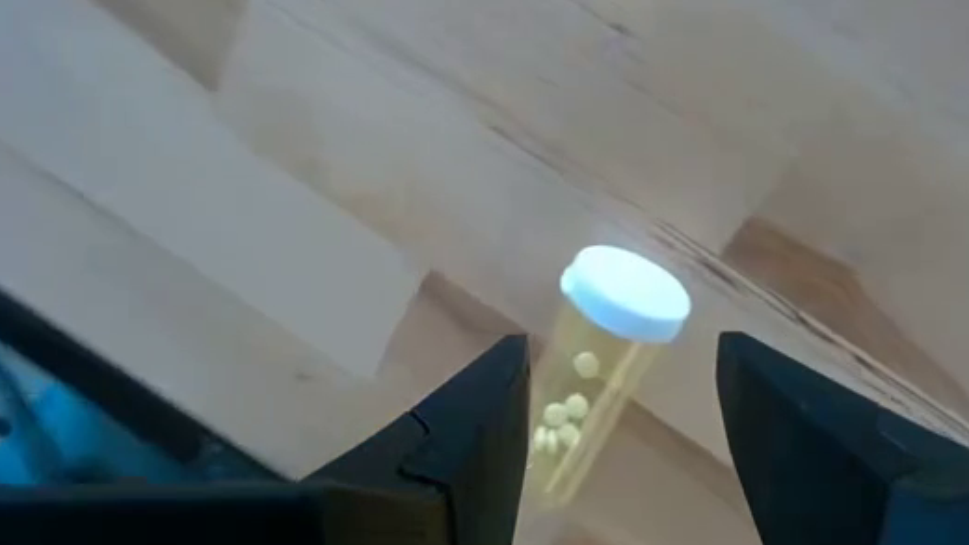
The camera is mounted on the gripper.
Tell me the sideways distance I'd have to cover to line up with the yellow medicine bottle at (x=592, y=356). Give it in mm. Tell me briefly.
Roughly 6mm left.
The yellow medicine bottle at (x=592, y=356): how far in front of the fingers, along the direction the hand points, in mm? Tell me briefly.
Close to 37mm.
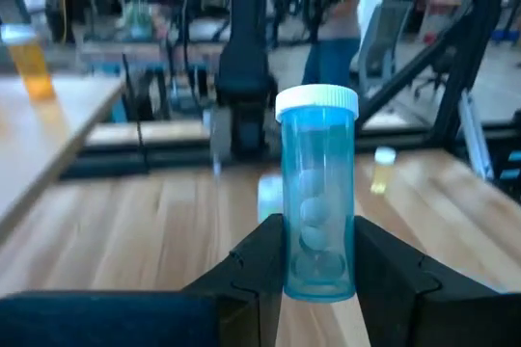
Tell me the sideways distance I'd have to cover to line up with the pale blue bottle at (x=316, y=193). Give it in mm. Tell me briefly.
Roughly 3mm left.
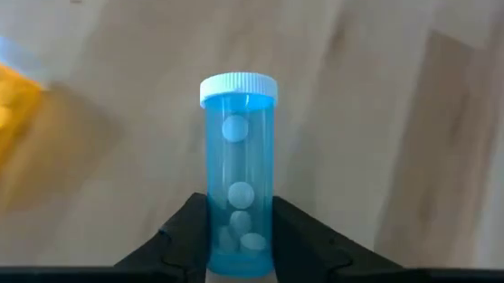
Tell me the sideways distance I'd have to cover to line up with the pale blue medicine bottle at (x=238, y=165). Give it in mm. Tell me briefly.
Roughly 3mm left.
